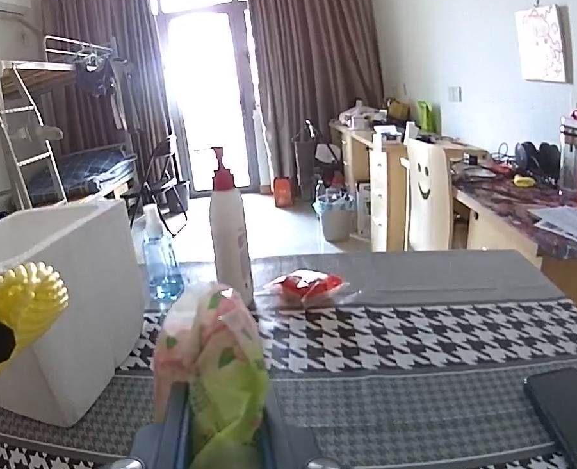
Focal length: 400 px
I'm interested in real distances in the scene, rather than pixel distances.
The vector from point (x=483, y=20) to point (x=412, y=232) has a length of 1.18 m.
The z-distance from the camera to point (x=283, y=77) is 3.58 m.
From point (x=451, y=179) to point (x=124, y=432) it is 1.06 m.
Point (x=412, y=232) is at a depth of 1.44 m.
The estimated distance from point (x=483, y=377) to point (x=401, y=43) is 3.13 m.
